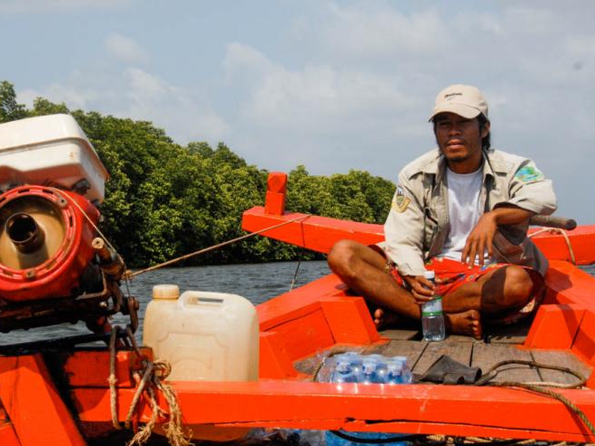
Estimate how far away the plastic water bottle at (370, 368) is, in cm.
305.1
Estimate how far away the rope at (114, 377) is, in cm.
237.3
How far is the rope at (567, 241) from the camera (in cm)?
501.6
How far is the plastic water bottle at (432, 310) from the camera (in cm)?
420.7
